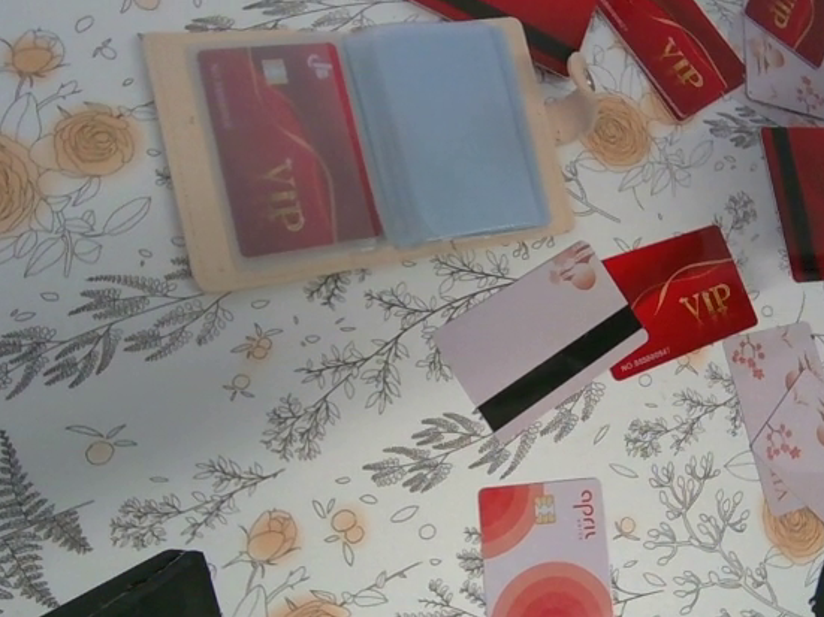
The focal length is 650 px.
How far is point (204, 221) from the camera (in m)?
0.243
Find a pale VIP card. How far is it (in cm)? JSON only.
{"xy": [812, 444], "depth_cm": 31.2}
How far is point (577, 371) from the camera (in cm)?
28.2
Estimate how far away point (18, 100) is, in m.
0.235
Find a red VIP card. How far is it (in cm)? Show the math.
Position in the image: (676, 278)
Opposite edges: (647, 247), (687, 353)
Size in the image = √((687 − 647)² + (353 − 247)²) = 113 px
True size ≈ 5.3 cm
Depth = focal length × true size ÷ size in the image = 650 × 5.3 ÷ 113 = 30.5 cm
